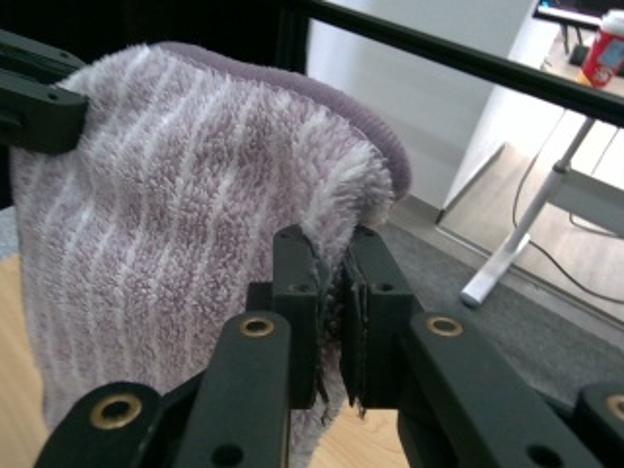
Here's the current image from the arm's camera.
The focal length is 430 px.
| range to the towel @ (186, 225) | 12.2 centimeters |
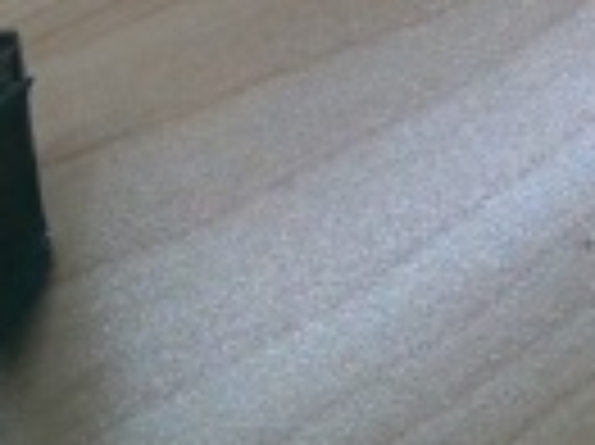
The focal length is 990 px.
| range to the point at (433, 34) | 11.2 centimeters |
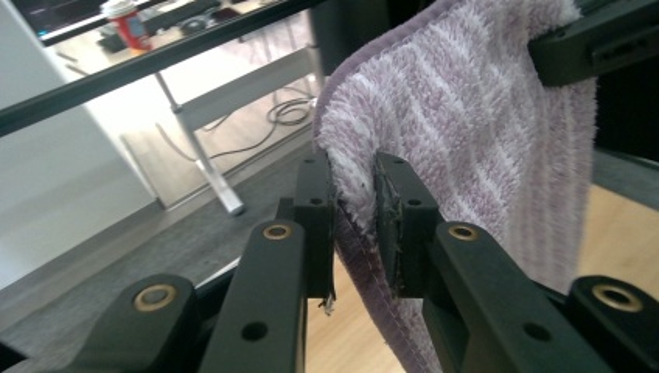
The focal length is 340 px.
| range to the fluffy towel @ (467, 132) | 13.9 centimeters |
